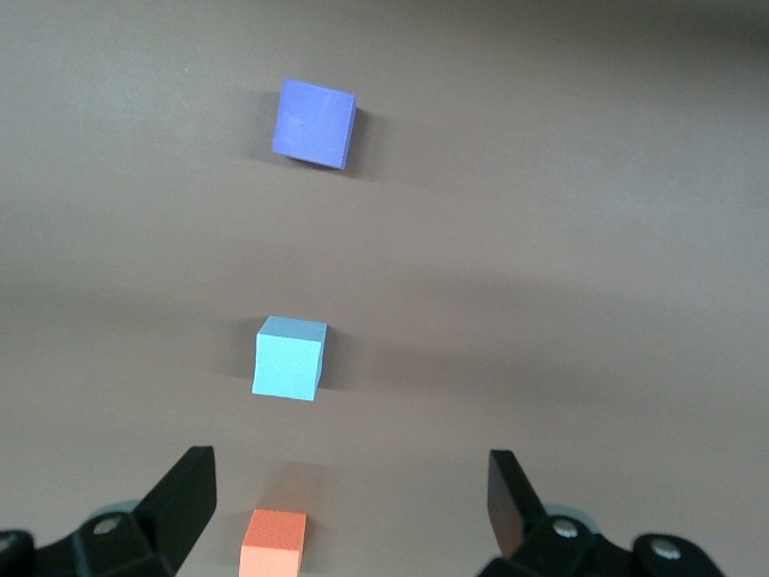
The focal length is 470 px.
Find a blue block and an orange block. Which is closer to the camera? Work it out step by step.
Blue block: at (316, 114), depth ≈ 38.6 cm
Orange block: at (273, 543), depth ≈ 49.0 cm
Depths: 38.6 < 49.0
Closer to the camera: blue block
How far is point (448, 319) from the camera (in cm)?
49.6
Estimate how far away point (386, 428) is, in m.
0.521
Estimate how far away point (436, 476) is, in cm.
53.7
